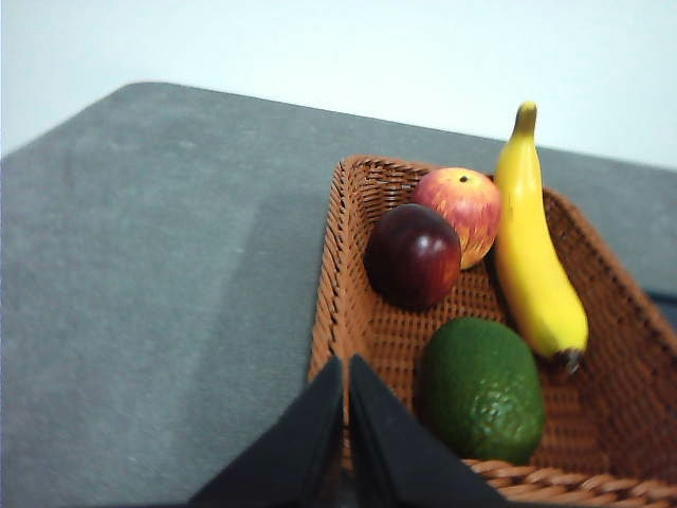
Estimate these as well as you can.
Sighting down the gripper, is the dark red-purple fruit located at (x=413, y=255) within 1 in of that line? no
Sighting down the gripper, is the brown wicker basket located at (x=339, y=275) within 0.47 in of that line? no
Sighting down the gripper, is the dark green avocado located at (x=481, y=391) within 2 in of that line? no
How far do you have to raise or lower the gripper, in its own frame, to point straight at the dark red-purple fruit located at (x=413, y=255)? 0.033 m down
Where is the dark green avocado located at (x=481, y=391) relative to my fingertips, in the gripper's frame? 0.058 m right, 0.059 m down, 0.072 m forward
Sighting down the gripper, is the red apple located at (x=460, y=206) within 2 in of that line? no
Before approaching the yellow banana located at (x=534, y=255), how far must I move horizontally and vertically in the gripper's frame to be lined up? 0.129 m right, 0.046 m down
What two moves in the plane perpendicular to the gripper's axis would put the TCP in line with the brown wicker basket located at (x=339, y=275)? 0.005 m left, 0.028 m down
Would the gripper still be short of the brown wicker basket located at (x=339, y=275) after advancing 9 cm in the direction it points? yes
